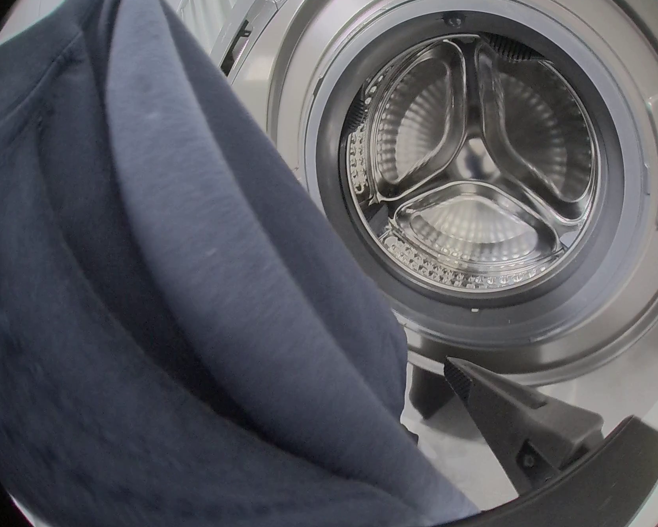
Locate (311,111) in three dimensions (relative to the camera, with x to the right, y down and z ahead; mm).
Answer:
(-21, -156, 181)

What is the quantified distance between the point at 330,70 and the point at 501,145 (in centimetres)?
33.1

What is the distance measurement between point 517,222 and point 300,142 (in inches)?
16.47

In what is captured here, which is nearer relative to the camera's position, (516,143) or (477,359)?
(477,359)

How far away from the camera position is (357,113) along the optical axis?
20.8 centimetres

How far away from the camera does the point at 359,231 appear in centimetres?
29.7

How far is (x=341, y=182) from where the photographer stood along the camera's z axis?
27.2cm

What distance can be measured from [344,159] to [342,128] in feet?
0.165

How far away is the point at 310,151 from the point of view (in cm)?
21.1

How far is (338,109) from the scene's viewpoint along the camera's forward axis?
7.15 inches

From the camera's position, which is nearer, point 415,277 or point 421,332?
point 421,332

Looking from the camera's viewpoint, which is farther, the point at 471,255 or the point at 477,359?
the point at 471,255

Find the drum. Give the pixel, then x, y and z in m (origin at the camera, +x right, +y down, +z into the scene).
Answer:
(479, 182), at (0.297, -0.161, 0.327)

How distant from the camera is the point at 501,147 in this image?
26.1 centimetres

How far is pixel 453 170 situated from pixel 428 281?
255 mm

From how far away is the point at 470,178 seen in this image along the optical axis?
33.6 cm

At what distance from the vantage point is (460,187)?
1.175ft

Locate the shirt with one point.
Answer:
(163, 308)

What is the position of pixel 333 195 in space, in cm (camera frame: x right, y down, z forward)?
(0.6, -8.9, 26.0)
